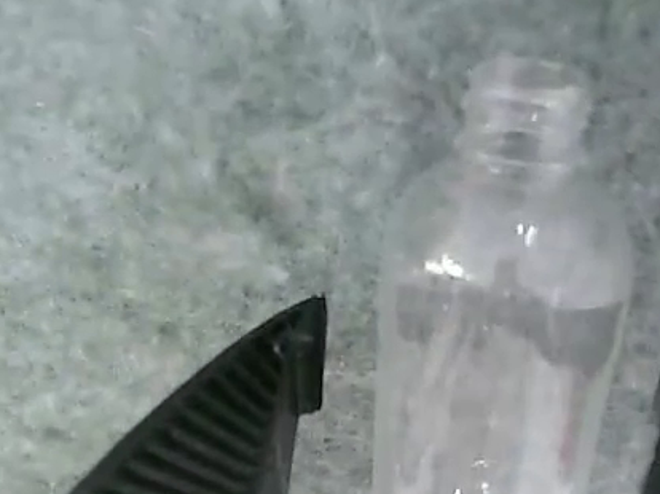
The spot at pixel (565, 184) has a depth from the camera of 12.6 cm.
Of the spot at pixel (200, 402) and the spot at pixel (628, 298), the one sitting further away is the spot at pixel (628, 298).
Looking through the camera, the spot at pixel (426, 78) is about 12.4 cm away.
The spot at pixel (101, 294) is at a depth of 15.7 cm.
